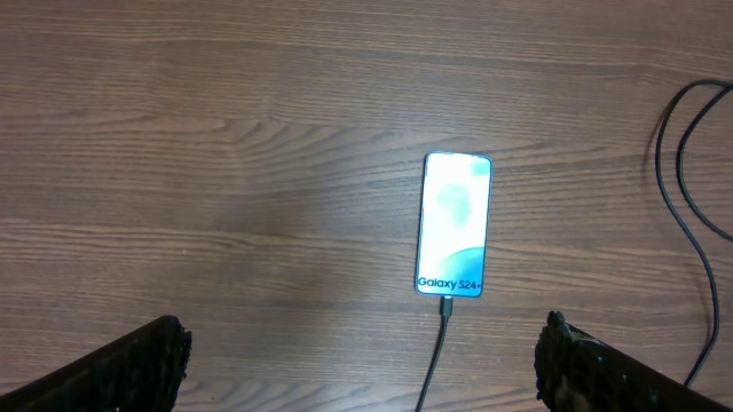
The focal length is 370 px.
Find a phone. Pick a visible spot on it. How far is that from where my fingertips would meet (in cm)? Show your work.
Where the fingertips would meet: at (363, 338), depth ≈ 9.5 cm
Phone: at (456, 179), depth ≈ 41.3 cm
Ahead = object depth - fingertip depth = 41.3 - 9.5 = 31.8 cm
Right of the fingertips ≈ 9.9 cm
Down from the fingertips ≈ -6.4 cm
Total distance = √(ahead² + right² + down²) = √(31.8² + 9.9² + (-6.4)²) = 33.9 cm
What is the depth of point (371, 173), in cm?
41.5
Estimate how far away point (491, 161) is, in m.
0.416
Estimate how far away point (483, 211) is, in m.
0.414
